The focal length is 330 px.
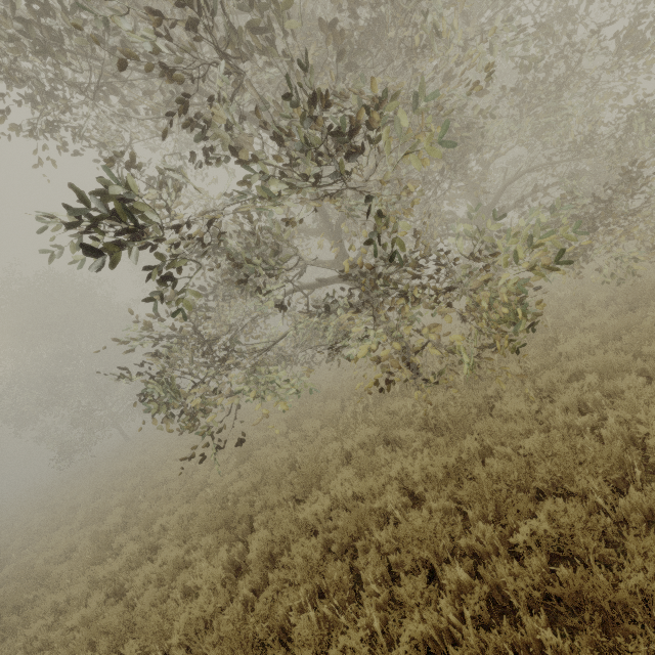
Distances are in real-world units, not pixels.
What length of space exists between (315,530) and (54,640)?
5328 mm

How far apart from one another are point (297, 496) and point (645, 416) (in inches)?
241

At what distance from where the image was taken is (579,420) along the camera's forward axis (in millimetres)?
5297

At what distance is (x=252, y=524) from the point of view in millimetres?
7594

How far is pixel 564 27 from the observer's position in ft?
26.2

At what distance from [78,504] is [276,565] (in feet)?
57.7

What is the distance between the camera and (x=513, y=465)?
5.04 metres

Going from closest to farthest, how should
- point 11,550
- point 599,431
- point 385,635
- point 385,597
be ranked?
point 385,635, point 385,597, point 599,431, point 11,550

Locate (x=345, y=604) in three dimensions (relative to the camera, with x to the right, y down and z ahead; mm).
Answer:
(233, 3609, 4270)

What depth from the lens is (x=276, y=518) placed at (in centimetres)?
617

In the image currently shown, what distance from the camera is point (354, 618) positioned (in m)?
4.18

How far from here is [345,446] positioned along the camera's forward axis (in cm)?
795

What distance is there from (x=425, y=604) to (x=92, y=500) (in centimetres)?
1823

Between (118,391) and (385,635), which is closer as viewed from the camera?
(385,635)

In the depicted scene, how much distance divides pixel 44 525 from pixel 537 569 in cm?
2034

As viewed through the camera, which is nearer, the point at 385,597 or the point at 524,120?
the point at 385,597

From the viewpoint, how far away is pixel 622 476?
4133mm

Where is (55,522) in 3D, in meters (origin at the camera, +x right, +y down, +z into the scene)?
(-11.75, 8.43, 14.16)

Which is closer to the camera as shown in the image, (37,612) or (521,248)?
(521,248)

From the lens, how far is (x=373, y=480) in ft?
20.2

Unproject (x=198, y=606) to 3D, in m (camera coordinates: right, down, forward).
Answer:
(-1.97, 4.25, 4.99)

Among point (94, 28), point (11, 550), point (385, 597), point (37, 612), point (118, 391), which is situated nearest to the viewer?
point (385, 597)
